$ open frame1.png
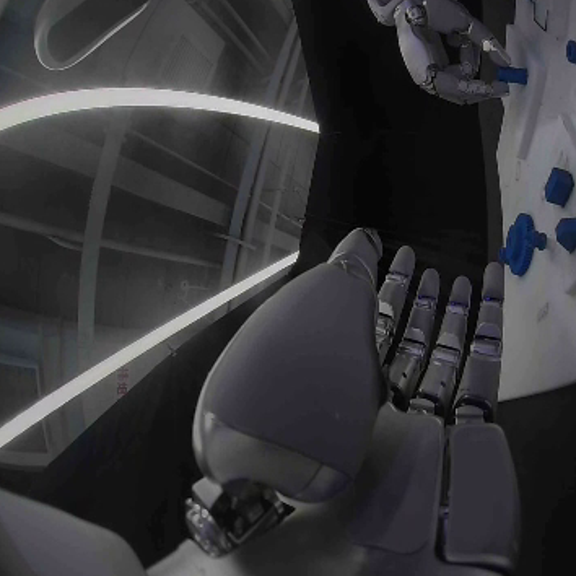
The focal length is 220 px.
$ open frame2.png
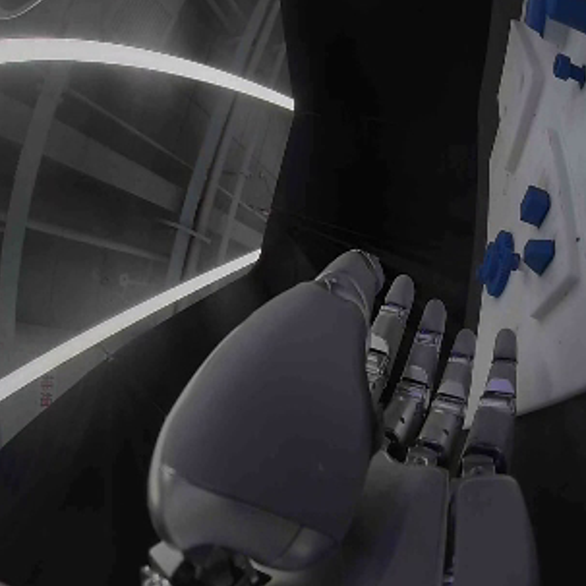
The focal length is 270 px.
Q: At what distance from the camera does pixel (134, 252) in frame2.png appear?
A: 7.4 feet
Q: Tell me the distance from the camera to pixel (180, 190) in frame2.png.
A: 7.8 feet
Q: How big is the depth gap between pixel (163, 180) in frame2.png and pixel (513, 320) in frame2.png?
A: 6.7 feet
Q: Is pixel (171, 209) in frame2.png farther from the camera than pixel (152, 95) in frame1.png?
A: Yep
